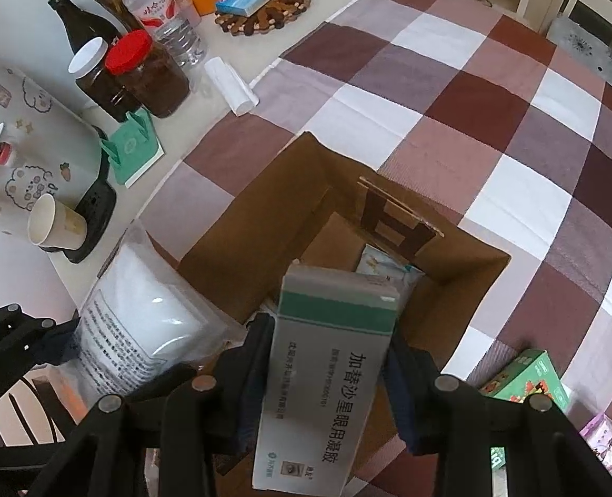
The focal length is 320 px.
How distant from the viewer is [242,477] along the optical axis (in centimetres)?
19.0

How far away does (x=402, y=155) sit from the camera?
1.131 ft

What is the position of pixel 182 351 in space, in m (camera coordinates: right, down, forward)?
(-0.050, 0.041, 0.119)

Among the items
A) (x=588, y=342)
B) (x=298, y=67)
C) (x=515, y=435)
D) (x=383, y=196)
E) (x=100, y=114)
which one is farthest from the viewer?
(x=100, y=114)

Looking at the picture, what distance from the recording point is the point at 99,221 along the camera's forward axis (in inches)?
15.57

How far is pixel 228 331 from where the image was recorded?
13.0cm

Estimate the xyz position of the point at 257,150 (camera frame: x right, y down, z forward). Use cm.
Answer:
(-6.1, -11.9, 38.0)

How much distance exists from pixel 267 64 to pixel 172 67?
13.7 cm

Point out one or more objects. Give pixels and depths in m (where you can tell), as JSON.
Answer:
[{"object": "small packet", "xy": [385, 264], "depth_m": 0.310}, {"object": "cardboard box", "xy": [246, 219], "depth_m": 0.205}, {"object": "white roll", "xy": [232, 84], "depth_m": 0.391}, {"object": "pink packet", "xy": [609, 435]}, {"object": "green box", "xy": [530, 377], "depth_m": 0.233}, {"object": "paper cup", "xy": [50, 221], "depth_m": 0.324}]

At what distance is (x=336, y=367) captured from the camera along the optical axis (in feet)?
0.32

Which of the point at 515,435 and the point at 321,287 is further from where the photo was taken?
the point at 321,287

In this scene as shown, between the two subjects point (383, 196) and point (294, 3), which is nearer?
point (383, 196)

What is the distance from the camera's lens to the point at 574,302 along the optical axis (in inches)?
10.66

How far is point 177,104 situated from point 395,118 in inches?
12.28

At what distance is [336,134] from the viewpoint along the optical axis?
365mm

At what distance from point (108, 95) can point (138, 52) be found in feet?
0.39

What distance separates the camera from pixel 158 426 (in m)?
0.07

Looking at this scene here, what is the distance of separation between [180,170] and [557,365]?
521mm
